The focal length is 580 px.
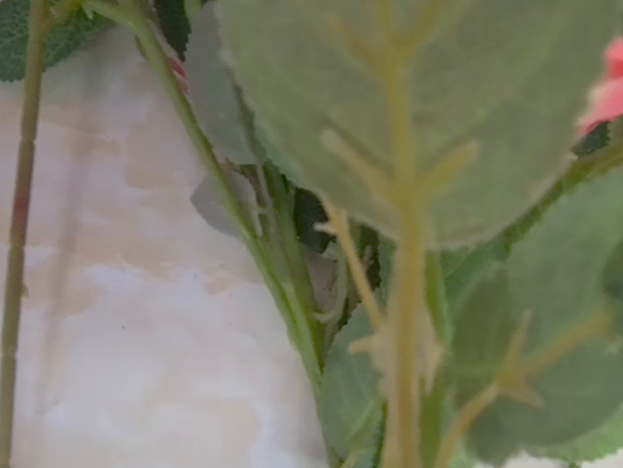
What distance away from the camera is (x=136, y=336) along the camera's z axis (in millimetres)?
177

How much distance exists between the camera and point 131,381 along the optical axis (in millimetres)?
175

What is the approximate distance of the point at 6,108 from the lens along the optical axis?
18.5 centimetres

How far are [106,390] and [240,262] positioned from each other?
0.160 feet

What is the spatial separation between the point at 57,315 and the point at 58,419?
1.04 inches

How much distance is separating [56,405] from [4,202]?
54mm

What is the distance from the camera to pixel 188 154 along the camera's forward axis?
0.187 metres

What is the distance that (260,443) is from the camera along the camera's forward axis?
0.174 m

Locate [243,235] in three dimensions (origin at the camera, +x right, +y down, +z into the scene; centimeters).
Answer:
(-1.8, 0.1, 17.6)

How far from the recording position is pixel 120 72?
0.189 metres

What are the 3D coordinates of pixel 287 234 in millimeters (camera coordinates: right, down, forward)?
(-5, 1, 170)

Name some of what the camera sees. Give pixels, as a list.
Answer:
- leafy stem (401, 293)

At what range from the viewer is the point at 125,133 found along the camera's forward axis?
0.611ft

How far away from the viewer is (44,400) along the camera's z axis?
0.173 metres
